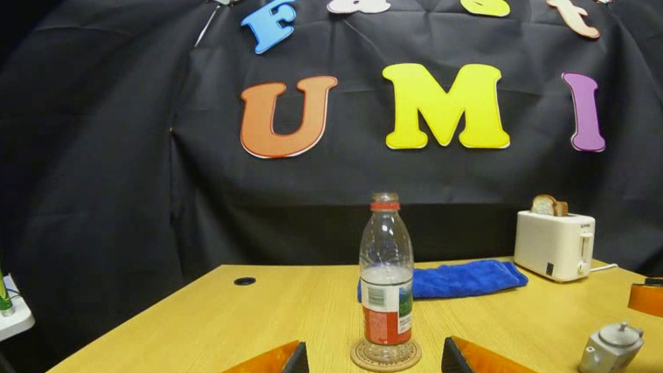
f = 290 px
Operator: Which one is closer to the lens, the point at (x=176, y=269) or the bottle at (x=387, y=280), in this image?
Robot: The bottle at (x=387, y=280).
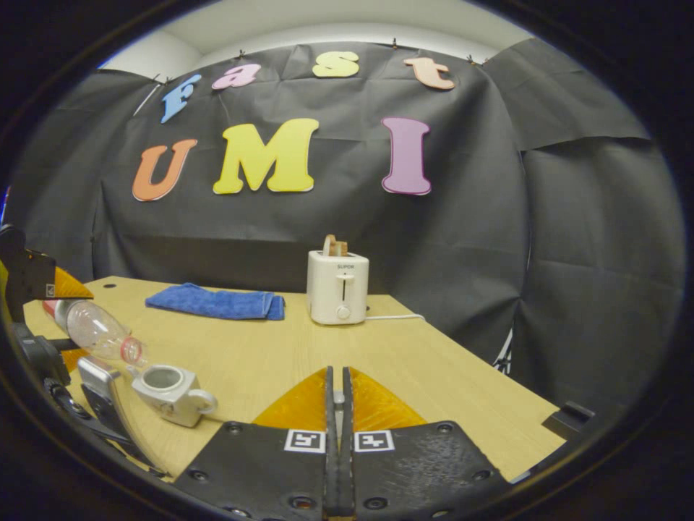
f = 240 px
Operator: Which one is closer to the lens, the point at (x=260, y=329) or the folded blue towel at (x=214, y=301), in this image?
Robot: The point at (x=260, y=329).
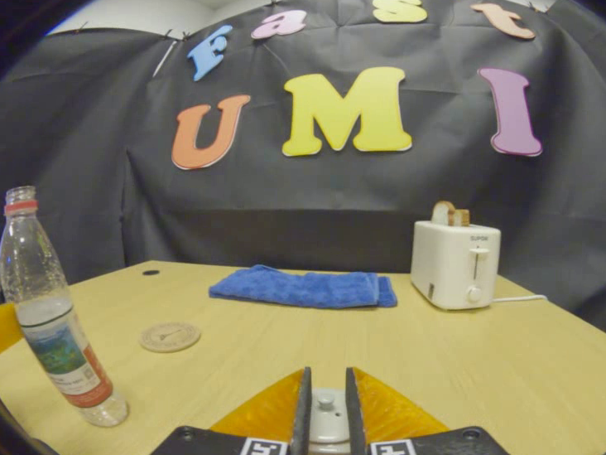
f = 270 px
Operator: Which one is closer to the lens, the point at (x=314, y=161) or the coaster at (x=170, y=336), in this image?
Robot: The coaster at (x=170, y=336).
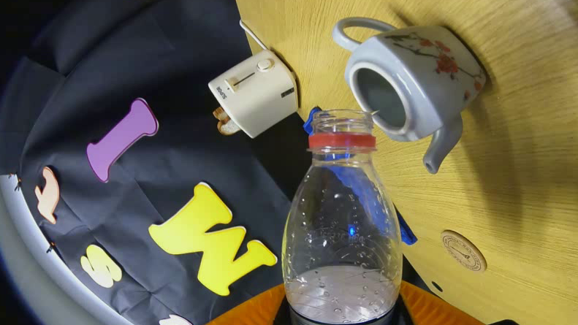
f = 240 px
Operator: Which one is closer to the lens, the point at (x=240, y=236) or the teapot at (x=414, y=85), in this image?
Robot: The teapot at (x=414, y=85).
